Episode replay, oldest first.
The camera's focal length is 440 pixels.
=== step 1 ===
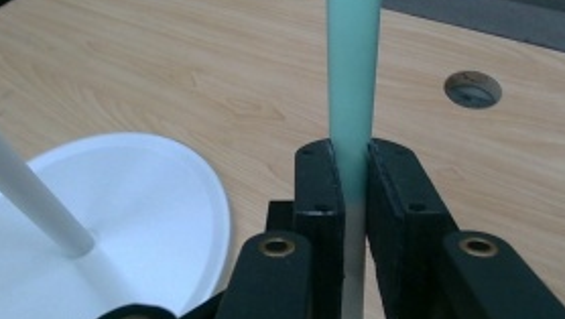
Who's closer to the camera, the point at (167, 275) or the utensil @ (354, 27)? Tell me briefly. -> The utensil @ (354, 27), I think.
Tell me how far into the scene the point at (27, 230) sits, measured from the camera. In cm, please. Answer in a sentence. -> I'd say 33.0 cm.
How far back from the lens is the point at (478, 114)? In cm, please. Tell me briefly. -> Depth: 36.2 cm.
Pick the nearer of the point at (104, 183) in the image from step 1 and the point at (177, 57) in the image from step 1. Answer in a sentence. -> The point at (104, 183) in the image from step 1 is closer.
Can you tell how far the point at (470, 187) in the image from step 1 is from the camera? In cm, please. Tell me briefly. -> Maybe 31.8 cm.
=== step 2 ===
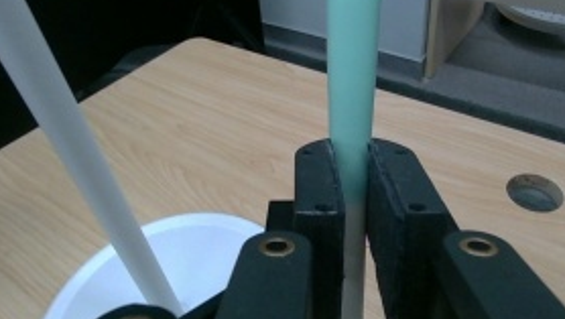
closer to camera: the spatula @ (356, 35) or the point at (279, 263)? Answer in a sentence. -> The closer one is the point at (279, 263).
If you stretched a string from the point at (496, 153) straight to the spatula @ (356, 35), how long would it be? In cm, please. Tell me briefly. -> About 41.5 cm apart.
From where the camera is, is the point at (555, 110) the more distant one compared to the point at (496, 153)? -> yes
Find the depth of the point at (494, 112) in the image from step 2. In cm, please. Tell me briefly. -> Maybe 137.5 cm.
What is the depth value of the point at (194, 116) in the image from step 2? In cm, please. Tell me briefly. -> 55.7 cm.
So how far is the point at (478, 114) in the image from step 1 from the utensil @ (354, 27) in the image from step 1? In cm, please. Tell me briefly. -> approx 31.6 cm
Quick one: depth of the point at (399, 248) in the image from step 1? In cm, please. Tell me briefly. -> Estimated at 7.5 cm.
